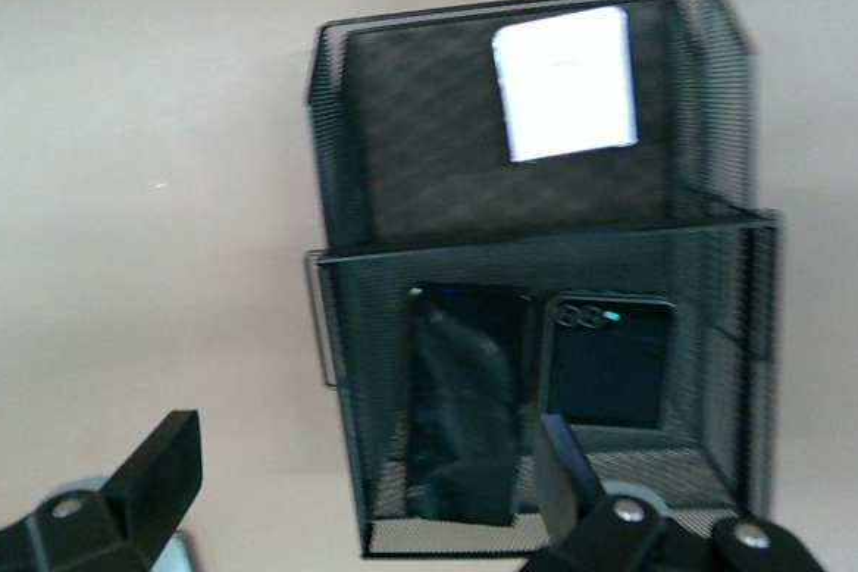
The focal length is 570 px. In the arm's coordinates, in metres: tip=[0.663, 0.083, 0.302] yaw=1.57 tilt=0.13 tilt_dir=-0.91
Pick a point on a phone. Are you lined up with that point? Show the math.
Phone: at (607, 340)
Where the gripper would land: (419, 265)
Gap right in the picture ≈ 0.108 m
Gap up in the picture ≈ -0.039 m
Picture right, in the arm's axes = (cos(yaw), sin(yaw)) = (cos(1.57), sin(1.57)) = (0.001, 1.000)
Picture up, in the arm's axes = (-sin(yaw), cos(yaw)) = (-1.000, 0.001)
Move = gap right × picture right + gap up × picture up = 0.108 × (0.001, 1.000) + (-0.039) × (-1.000, 0.001) = (0.039, 0.108) m
Target = tip + move = (0.663, 0.083) + (0.039, 0.108) = (0.702, 0.191) m
Length of the move = √(0.039² + 0.108²) = 0.115 m
Lined up (within 0.02 m)? 0.115 ≥ 0.02, so no
